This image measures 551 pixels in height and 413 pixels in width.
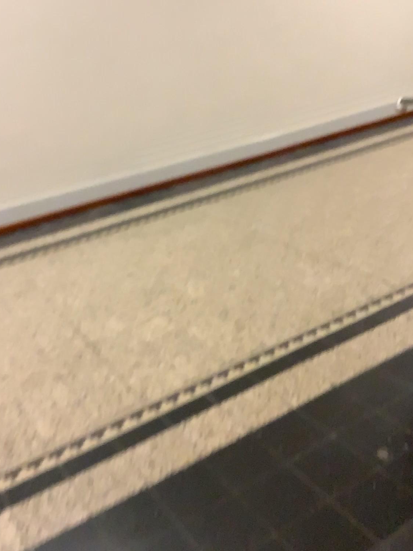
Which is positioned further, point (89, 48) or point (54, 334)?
point (89, 48)

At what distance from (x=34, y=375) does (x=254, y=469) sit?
1.15 metres

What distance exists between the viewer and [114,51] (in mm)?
4742

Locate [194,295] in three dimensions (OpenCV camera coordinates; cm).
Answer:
(-7, 11, 318)

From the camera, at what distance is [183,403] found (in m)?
2.33

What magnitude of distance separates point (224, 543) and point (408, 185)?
10.7 feet

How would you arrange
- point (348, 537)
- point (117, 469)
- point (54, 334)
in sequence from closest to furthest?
point (348, 537) < point (117, 469) < point (54, 334)

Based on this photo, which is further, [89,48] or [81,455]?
[89,48]

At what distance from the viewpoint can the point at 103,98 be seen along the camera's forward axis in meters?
4.81

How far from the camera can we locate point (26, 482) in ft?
6.74

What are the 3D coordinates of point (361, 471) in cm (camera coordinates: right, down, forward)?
(47, 60, 186)

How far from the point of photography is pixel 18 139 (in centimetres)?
453

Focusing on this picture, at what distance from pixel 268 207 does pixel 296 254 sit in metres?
1.05

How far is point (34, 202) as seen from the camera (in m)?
4.74

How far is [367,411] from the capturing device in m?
2.12

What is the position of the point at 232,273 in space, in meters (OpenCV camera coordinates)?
(0.15, -0.01, 3.39)

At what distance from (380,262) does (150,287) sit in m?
1.28

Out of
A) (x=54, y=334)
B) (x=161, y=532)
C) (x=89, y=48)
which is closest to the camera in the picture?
(x=161, y=532)

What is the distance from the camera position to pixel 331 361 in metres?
2.46

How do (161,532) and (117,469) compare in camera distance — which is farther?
(117,469)

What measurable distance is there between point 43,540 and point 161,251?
231cm

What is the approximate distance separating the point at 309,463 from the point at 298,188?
3047mm

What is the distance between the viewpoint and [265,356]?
8.62 feet
